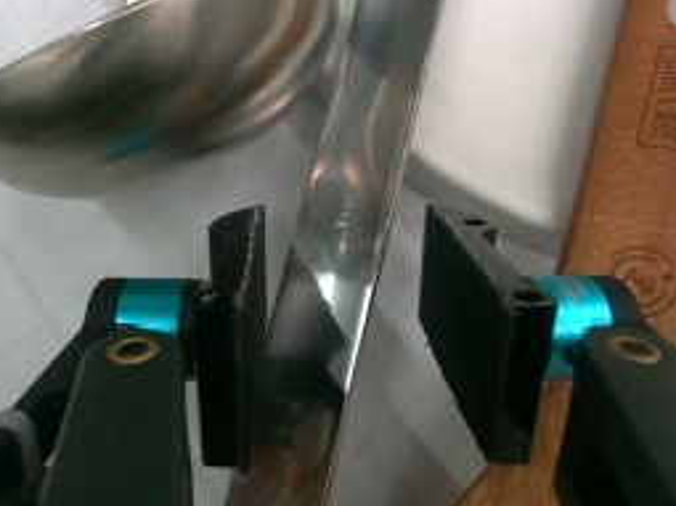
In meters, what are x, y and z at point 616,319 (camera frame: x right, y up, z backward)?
(0.034, -0.008, -0.074)

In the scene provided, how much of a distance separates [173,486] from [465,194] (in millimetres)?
84

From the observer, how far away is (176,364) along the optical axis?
0.062 m

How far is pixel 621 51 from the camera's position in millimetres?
110

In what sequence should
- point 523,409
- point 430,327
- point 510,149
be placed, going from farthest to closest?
1. point 510,149
2. point 430,327
3. point 523,409

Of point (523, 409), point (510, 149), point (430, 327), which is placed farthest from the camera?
point (510, 149)

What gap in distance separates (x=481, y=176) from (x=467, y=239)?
3.3 centimetres

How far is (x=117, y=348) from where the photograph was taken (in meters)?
0.064

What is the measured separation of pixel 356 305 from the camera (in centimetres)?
8.8

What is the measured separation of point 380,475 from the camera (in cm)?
11.1

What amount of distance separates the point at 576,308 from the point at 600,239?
31 mm

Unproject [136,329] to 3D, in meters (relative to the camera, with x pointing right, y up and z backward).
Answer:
(-0.024, -0.009, -0.068)

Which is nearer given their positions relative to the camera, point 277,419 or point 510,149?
point 277,419

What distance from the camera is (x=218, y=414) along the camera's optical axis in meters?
0.069

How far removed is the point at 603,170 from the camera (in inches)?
4.10

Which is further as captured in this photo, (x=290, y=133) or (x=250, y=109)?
(x=290, y=133)

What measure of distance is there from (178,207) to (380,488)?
0.227 feet

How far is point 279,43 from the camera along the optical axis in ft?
0.262

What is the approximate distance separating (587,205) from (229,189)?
2.72 inches

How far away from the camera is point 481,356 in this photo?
0.076 m

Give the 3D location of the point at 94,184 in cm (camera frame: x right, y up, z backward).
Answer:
(-3.7, 1.1, -8.5)
